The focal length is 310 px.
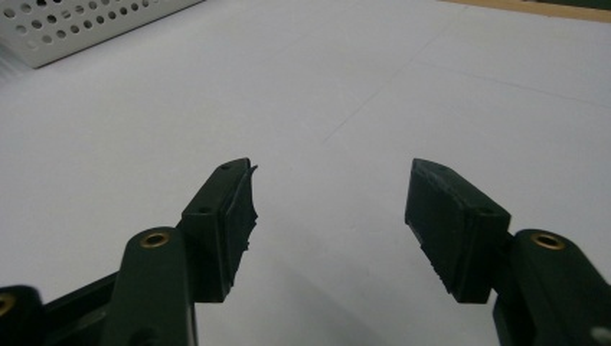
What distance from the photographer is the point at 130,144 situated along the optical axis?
22.8 centimetres

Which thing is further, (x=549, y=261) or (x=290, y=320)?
(x=290, y=320)

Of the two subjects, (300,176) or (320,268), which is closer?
(320,268)

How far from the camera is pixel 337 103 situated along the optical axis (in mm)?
241

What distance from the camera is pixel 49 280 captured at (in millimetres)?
156

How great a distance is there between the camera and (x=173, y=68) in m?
0.31

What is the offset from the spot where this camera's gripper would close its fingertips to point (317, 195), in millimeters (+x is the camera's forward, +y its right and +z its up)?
(67, -2, -6)

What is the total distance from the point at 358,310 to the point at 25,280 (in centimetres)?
16.7

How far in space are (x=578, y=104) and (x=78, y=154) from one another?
14.02 inches

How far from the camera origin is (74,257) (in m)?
0.17

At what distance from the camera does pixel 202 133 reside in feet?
0.75

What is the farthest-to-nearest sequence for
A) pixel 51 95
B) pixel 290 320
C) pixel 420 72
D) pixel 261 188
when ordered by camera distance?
1. pixel 51 95
2. pixel 420 72
3. pixel 261 188
4. pixel 290 320

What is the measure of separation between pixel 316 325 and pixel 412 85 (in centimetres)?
19.6

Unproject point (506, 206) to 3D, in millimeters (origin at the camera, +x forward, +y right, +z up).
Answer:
(162, 105, -18)

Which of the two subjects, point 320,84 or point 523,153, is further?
point 320,84

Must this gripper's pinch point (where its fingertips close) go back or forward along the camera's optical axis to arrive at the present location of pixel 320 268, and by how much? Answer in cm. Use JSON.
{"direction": "forward", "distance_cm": 3.5}

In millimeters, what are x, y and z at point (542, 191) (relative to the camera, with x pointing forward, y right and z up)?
(168, 128, -10)

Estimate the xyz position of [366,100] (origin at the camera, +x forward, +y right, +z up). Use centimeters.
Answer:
(24.1, 4.7, 5.6)

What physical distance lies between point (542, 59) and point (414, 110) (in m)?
0.13

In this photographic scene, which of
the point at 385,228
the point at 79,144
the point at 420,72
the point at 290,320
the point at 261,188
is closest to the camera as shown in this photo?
the point at 290,320

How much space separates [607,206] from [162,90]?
1.047 ft

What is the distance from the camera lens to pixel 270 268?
0.493ft

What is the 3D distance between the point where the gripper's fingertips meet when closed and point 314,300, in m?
0.06

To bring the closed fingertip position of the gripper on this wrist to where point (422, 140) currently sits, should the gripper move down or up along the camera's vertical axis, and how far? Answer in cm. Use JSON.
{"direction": "up", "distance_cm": 2.7}

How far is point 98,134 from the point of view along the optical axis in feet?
0.79

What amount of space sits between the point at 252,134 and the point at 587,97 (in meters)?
0.24

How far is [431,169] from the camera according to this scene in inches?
3.65
